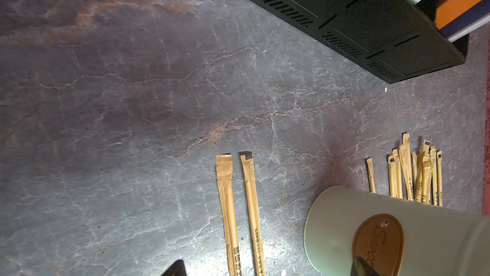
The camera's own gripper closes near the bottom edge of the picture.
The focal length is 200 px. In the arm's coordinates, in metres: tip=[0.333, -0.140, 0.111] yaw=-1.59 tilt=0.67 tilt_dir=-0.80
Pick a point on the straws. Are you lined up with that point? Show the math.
Straws: at (229, 214)
Spot straight below the gripper: (215, 214)
Offset right in the image ≈ 0.012 m
Offset up in the image ≈ -0.001 m
Image right, in the arm's axes = (cos(yaw), sin(yaw)) = (cos(-1.59), sin(-1.59)) = (-0.019, -1.000)
Image up, in the arm's axes = (-sin(yaw), cos(yaw)) = (1.000, -0.019)
Move = offset right × image right + offset up × image up = 0.012 × (-0.019, -1.000) + (-0.001) × (1.000, -0.019) = (-0.001, -0.012) m
Target = tip + move = (0.333, -0.140) + (-0.001, -0.012) = (0.332, -0.152) m
Distance to move = √((-0.001)² + (-0.012)²) = 0.012 m
Lined up (within 0.02 m)? 0.012 < 0.02, so yes
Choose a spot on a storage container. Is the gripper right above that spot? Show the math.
Storage container: at (439, 255)
Spot straight below the gripper: (215, 214)
Offset right in the image ≈ 0.115 m
Offset up in the image ≈ -0.012 m
Image right, in the arm's axes = (cos(yaw), sin(yaw)) = (cos(-1.59), sin(-1.59)) = (-0.019, -1.000)
Image up, in the arm's axes = (-sin(yaw), cos(yaw)) = (1.000, -0.019)
Move = offset right × image right + offset up × image up = 0.115 × (-0.019, -1.000) + (-0.012) × (1.000, -0.019) = (-0.014, -0.115) m
Target = tip + move = (0.333, -0.140) + (-0.014, -0.115) = (0.319, -0.255) m
Distance to move = √((-0.014)² + (-0.115)²) = 0.116 m
Lined up (within 0.02 m)? 0.116 ≥ 0.02, so no
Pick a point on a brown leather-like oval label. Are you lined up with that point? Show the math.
Brown leather-like oval label: at (380, 243)
Spot straight below the gripper: (215, 214)
Offset right in the image ≈ 0.109 m
Offset up in the image ≈ -0.016 m
Image right, in the arm's axes = (cos(yaw), sin(yaw)) = (cos(-1.59), sin(-1.59)) = (-0.019, -1.000)
Image up, in the arm's axes = (-sin(yaw), cos(yaw)) = (1.000, -0.019)
Move = offset right × image right + offset up × image up = 0.109 × (-0.019, -1.000) + (-0.016) × (1.000, -0.019) = (-0.018, -0.109) m
Target = tip + move = (0.333, -0.140) + (-0.018, -0.109) = (0.315, -0.249) m
Distance to move = √((-0.018)² + (-0.109)²) = 0.110 m
Lined up (within 0.02 m)? 0.110 ≥ 0.02, so no
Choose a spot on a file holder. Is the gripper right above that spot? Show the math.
File holder: at (369, 22)
Spot straight below the gripper: (215, 214)
Offset right in the image ≈ 0.139 m
Offset up in the image ≈ 0.174 m
Image right, in the arm's axes = (cos(yaw), sin(yaw)) = (cos(-1.59), sin(-1.59)) = (-0.019, -1.000)
Image up, in the arm's axes = (-sin(yaw), cos(yaw)) = (1.000, -0.019)
Move = offset right × image right + offset up × image up = 0.139 × (-0.019, -1.000) + 0.174 × (1.000, -0.019) = (0.171, -0.142) m
Target = tip + move = (0.333, -0.140) + (0.171, -0.142) = (0.504, -0.282) m
Distance to move = √(0.171² + (-0.142)²) = 0.222 m
Lined up (within 0.02 m)? 0.222 ≥ 0.02, so no
